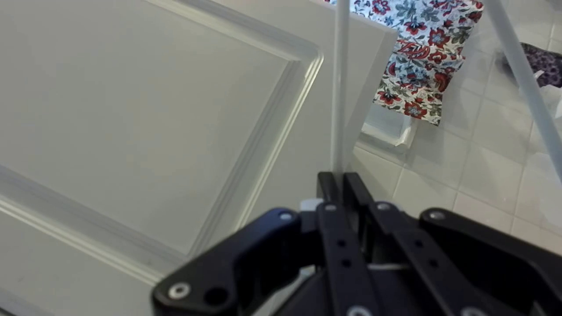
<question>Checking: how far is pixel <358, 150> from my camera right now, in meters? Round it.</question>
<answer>I'd estimate 0.63 m.</answer>
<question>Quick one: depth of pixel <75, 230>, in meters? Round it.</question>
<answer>I'd estimate 0.26 m.</answer>
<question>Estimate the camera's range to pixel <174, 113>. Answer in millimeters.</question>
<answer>It's 293 mm away.</answer>
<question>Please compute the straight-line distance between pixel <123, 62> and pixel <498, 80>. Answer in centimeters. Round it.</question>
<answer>approx 75 cm</answer>
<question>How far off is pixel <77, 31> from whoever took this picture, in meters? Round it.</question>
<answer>Around 0.31 m.</answer>
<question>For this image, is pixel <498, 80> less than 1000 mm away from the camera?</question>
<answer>Yep.</answer>
